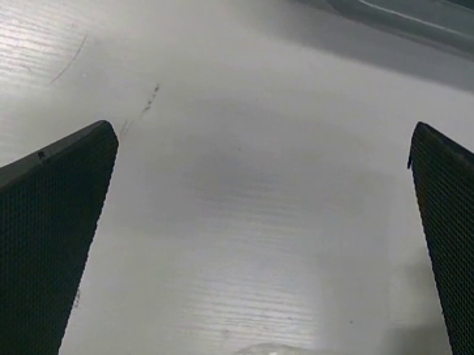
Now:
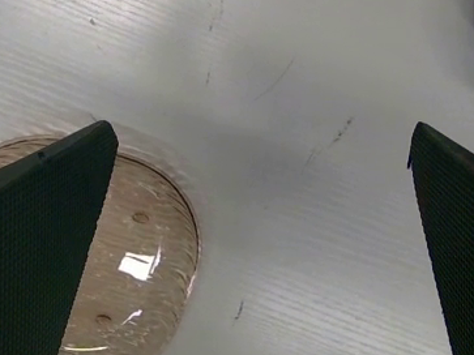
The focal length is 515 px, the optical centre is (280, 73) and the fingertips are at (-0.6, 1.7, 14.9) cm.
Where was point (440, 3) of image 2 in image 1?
out of view
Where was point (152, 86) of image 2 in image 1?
out of view
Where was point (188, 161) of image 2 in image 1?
out of view
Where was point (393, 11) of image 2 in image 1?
out of view
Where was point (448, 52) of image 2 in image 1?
[244, 6]
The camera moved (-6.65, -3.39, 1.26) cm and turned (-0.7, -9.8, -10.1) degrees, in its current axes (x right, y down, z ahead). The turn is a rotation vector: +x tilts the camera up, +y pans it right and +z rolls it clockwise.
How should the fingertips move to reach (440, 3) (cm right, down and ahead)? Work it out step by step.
In image 1: out of view, so can't triangulate
Estimated depth: about 33.3 cm
Right of the camera = (x - centre x) * depth / focal length = (440 - 280) * 33.3 / 515 = 10.3 cm
Down from the camera = (y - centre y) * depth / focal length = (3 - 73) * 33.3 / 515 = -4.5 cm
From the fingertips = (right, down, depth) - fingertips = (10.3, -4.5, 33.3) - (-0.6, 1.7, 14.9) = (10.9, -6.2, 18.4) cm
Between the fingers? no
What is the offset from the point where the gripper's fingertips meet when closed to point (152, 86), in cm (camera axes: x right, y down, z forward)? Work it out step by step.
In image 1: out of view, so can't triangulate
Estimated depth: about 30.1 cm
Right of the camera = (x - centre x) * depth / focal length = (152 - 280) * 30.1 / 515 = -7.5 cm
Down from the camera = (y - centre y) * depth / focal length = (86 - 73) * 30.1 / 515 = 0.8 cm
From the fingertips = (right, down, depth) - fingertips = (-7.5, 0.8, 30.1) - (-0.6, 1.7, 14.9) = (-6.9, -0.9, 15.2) cm
Between the fingers? no
